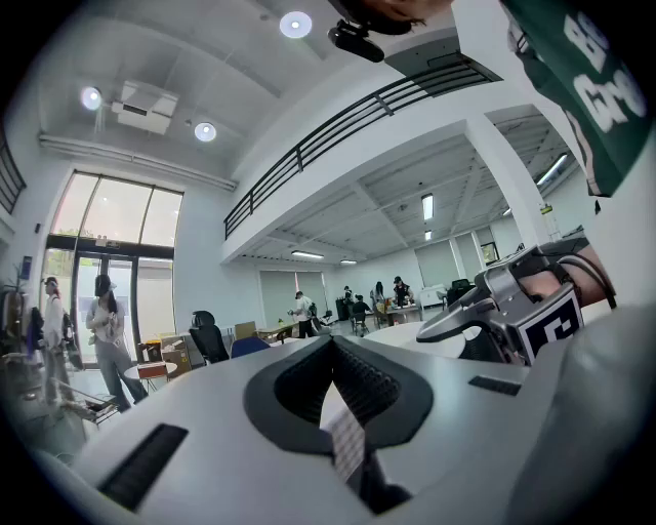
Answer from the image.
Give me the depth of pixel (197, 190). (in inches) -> Approx. 129.7 in
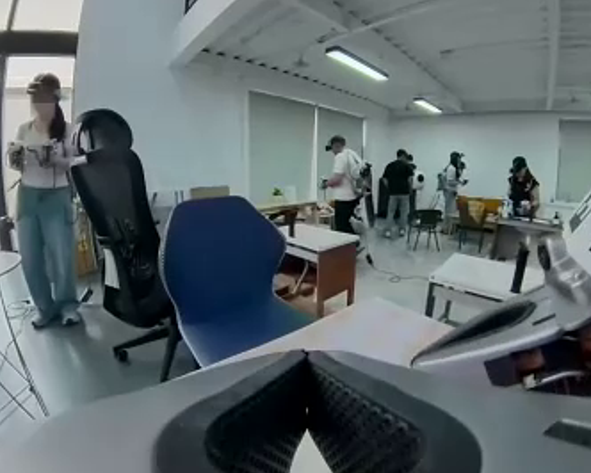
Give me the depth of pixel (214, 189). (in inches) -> Approx. 141.2 in
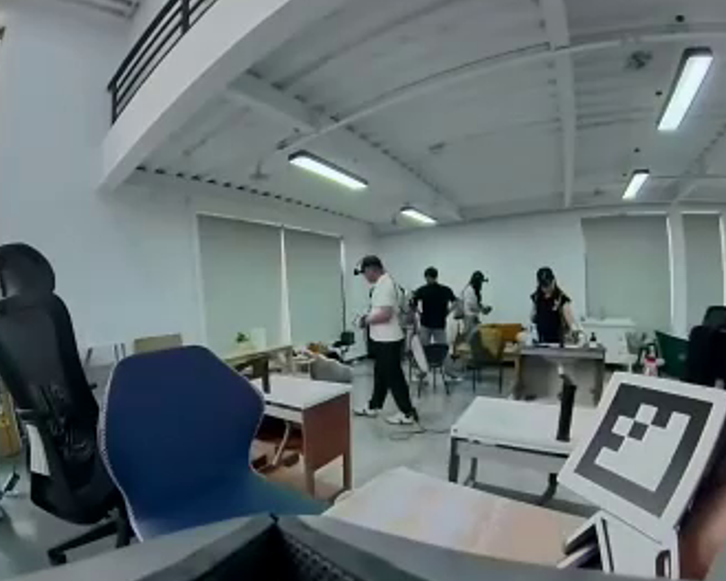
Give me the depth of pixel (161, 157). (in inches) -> Approx. 116.7 in
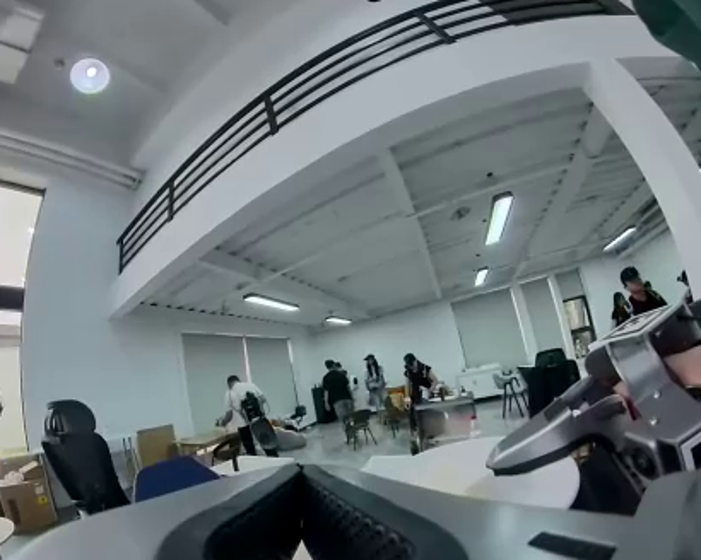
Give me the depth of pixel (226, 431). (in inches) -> Approx. 123.3 in
